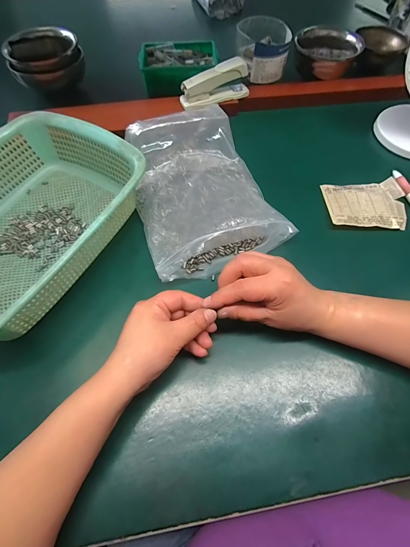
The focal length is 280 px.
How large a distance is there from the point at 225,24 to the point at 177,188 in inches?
25.54

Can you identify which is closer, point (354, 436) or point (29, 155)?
point (354, 436)

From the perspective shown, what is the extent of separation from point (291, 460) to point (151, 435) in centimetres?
13.6

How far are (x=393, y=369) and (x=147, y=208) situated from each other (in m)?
0.359

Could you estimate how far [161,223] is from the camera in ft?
1.287

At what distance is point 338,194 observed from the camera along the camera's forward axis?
0.426 m

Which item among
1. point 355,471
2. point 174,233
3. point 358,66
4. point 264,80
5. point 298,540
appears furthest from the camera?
point 358,66

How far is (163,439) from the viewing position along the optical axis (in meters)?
0.275

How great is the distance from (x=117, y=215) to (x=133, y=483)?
29.4cm

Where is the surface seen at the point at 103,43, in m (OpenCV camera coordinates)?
(-0.407, -0.920, 1.133)

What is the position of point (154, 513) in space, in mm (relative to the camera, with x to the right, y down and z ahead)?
(-44, 209, 247)

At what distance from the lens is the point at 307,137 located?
0.628m

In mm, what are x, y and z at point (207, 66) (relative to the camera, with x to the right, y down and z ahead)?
(6, -401, 547)

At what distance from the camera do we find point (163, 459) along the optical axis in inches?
10.47

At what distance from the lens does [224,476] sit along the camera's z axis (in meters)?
0.260

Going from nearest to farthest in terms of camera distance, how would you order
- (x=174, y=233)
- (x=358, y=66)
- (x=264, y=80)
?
(x=174, y=233) → (x=264, y=80) → (x=358, y=66)

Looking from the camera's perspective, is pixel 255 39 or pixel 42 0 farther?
pixel 42 0

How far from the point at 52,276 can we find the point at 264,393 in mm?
247

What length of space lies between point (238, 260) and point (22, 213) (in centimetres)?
33.7

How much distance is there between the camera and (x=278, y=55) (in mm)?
507

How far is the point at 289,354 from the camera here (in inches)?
12.40

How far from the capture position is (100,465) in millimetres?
261

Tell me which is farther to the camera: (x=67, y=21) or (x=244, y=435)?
(x=67, y=21)
